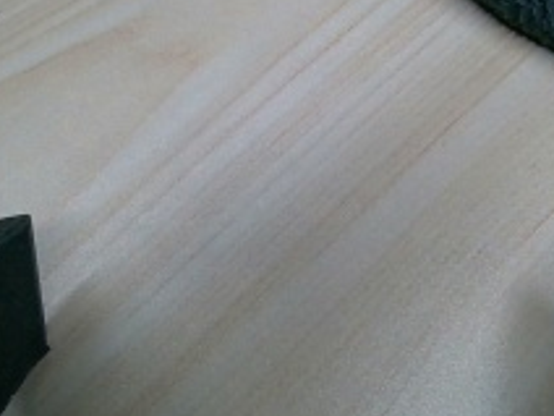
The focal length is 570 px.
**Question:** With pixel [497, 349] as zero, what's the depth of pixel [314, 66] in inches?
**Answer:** 1.0 inches

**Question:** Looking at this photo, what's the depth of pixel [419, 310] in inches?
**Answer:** 3.8 inches

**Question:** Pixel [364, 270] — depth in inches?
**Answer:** 4.0 inches

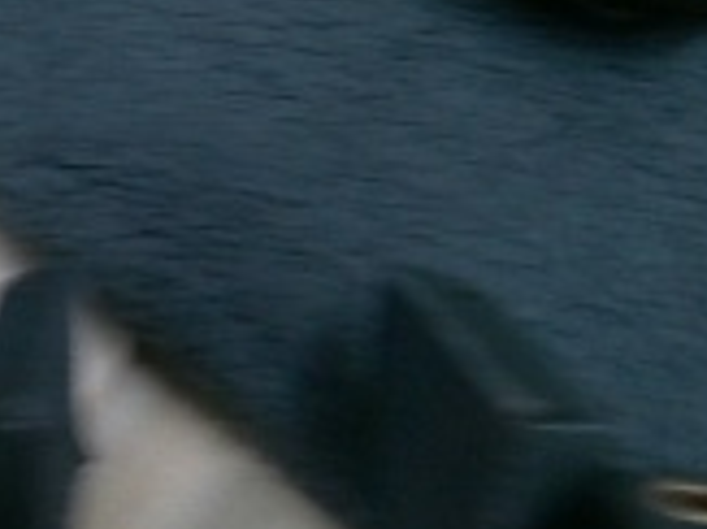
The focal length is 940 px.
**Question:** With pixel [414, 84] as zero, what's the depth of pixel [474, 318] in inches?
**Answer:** -1.2 inches

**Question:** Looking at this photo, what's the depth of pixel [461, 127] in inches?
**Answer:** 4.7 inches

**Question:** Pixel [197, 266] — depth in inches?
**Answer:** 3.8 inches

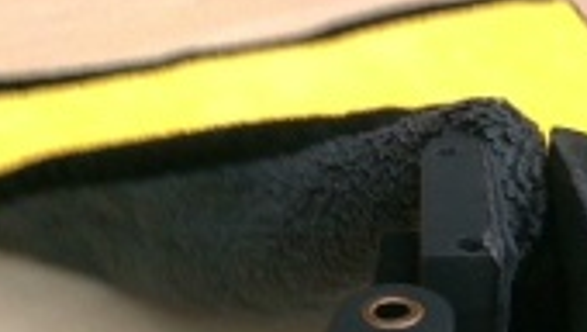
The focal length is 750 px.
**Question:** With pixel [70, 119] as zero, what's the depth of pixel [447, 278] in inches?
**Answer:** -8.4 inches

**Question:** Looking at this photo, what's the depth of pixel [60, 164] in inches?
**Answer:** 9.8 inches

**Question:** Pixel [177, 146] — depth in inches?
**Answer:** 9.1 inches

